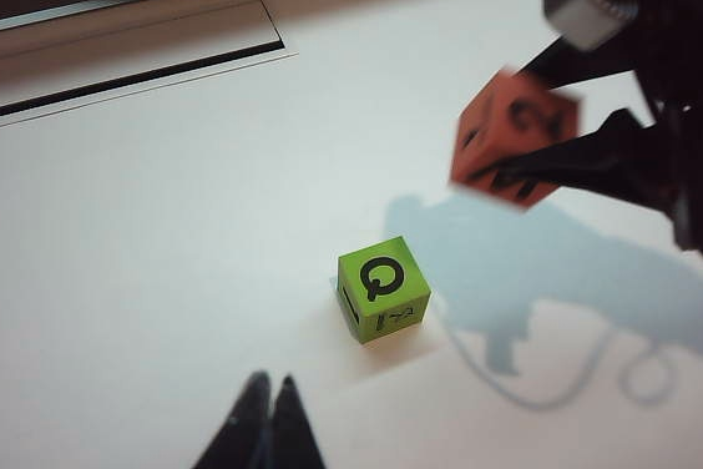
The fingertips would draw level with the green block @ 384,291 after a forward move of 24.6 centimeters.
Ignoring sideways offset, the orange block @ 514,116 is ahead of the fingertips along the tool axis by 21.2 centimeters.
